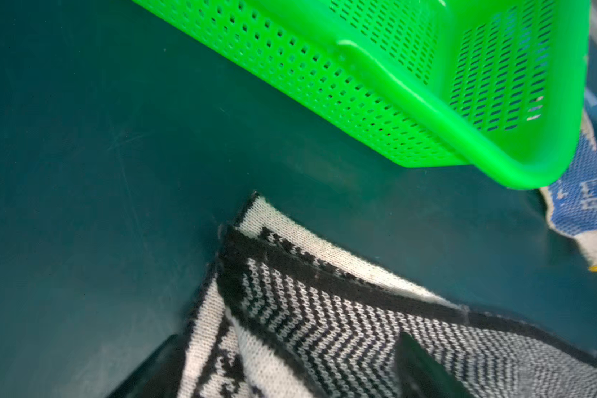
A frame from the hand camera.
What's the left-right separation from the fingertips to the cloth at (301,315)?
Answer: right by 9 millimeters
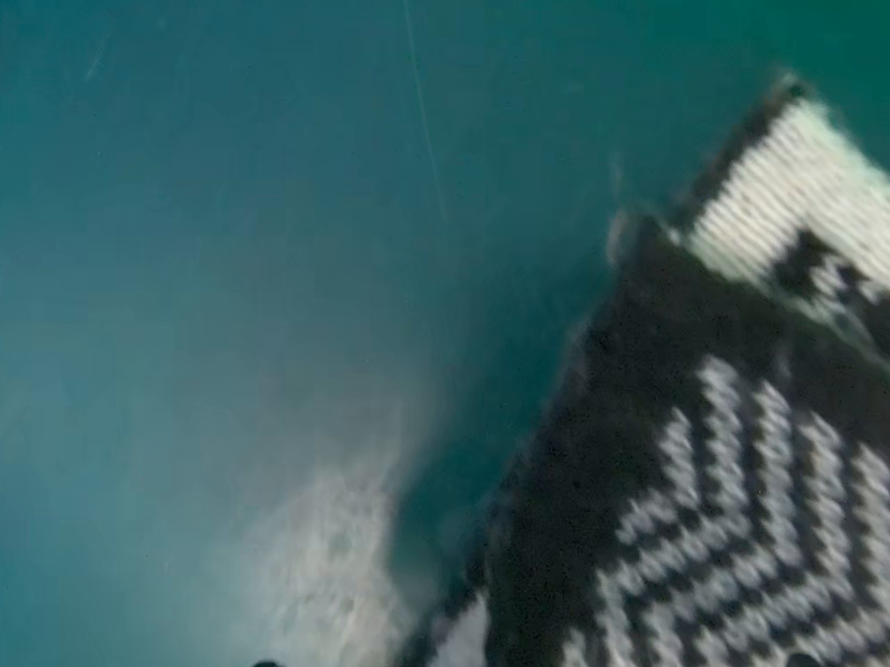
What's the left-right separation from the fingertips to the cloth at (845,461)?
Answer: right by 58 millimeters
